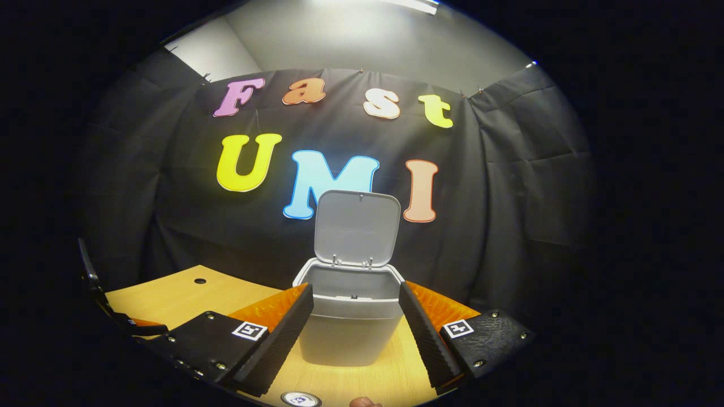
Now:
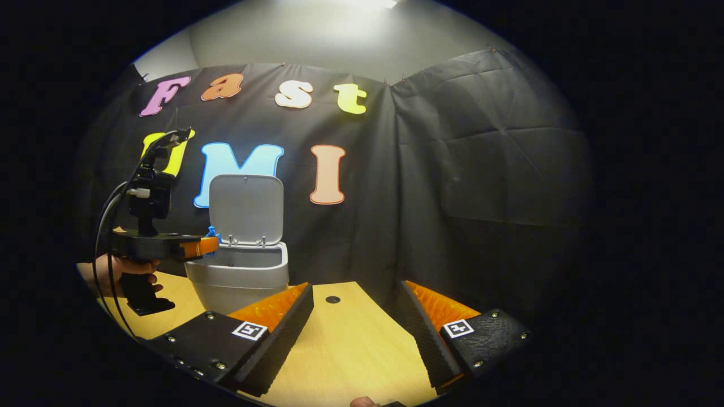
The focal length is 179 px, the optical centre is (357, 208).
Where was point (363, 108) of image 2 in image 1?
[450, 122]
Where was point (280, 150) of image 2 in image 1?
[376, 163]
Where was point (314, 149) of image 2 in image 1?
[409, 164]
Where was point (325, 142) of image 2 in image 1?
[418, 156]
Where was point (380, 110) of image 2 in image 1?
[464, 124]
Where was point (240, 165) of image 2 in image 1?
[334, 176]
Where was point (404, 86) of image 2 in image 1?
[482, 99]
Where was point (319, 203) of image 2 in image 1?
[412, 221]
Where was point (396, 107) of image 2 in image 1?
[479, 121]
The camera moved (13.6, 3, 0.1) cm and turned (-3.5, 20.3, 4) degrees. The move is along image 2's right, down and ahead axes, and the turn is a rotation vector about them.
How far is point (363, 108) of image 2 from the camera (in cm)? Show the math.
Match in image 1: (450, 122)
Lens distortion: too large to triangulate
Depth by eye ~ 87.8 cm
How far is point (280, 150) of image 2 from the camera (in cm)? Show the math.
Match in image 1: (376, 163)
Lens distortion: too large to triangulate
Depth by eye ~ 66.3 cm
